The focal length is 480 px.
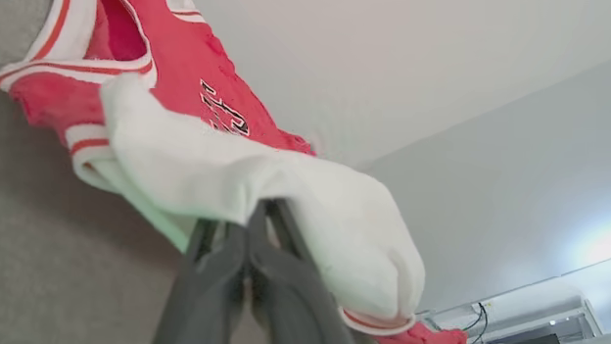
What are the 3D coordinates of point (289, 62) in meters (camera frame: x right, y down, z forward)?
(-0.021, -0.140, 0.609)

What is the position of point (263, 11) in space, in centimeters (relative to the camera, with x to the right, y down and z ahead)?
(-4.8, -18.5, 54.0)

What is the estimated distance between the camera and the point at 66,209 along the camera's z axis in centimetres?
19.9

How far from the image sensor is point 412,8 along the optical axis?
0.582 metres

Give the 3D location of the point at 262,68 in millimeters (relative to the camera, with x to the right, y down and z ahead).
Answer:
(-55, -133, 608)

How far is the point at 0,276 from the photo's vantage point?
0.163m

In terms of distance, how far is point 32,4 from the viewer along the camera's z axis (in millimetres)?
228

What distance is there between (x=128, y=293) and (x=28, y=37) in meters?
0.132

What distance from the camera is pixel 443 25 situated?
0.614 m

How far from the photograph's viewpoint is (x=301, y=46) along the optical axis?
0.592 meters

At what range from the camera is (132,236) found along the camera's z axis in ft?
0.757

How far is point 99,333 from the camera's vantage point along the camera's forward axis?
193mm

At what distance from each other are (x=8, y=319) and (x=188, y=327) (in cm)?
13.4

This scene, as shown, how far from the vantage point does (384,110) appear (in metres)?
0.718

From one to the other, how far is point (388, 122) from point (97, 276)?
0.590 m
